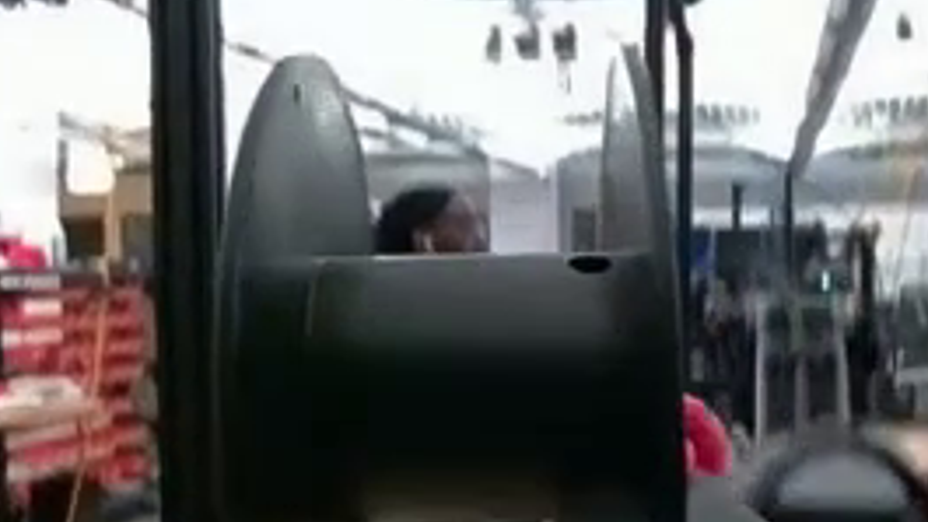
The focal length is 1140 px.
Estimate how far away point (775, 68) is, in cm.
521.1
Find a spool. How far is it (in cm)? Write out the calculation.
Position in the image: (446, 387)
Edge pixels: (218, 396), (680, 384)
Apparent size = √((680 − 218)² + (396 − 384)²) = 462 px
True size ≈ 4.2 cm
Distance = focal length × true size / apparent size = 1140 × 4.2 / 462 = 10.4 cm
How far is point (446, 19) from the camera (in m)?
5.114
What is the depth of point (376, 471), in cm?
11.2
